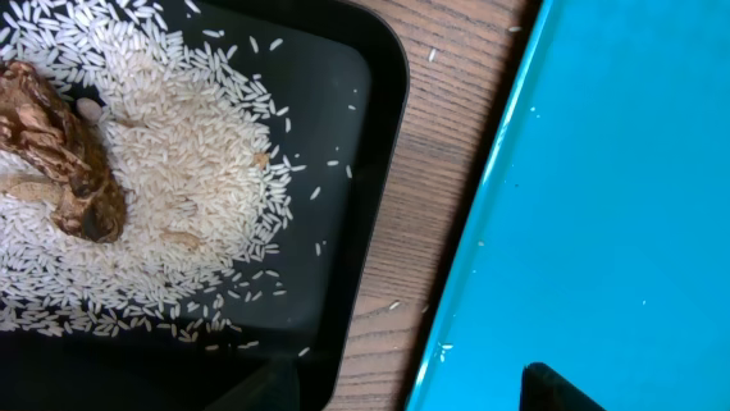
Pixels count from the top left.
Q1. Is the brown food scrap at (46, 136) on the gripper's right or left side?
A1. Left!

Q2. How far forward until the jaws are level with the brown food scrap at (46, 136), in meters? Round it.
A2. Estimated 0.08 meters.

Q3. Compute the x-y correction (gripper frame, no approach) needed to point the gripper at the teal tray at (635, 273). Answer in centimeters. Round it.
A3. It's 14 centimeters right and 6 centimeters down in the gripper's frame.

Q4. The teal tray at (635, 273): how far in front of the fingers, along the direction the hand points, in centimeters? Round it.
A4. That'd be 15 centimeters.

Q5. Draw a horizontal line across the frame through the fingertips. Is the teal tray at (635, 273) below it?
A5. No.

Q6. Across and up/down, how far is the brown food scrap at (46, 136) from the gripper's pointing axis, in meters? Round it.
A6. It's 0.14 meters left and 0.04 meters up.

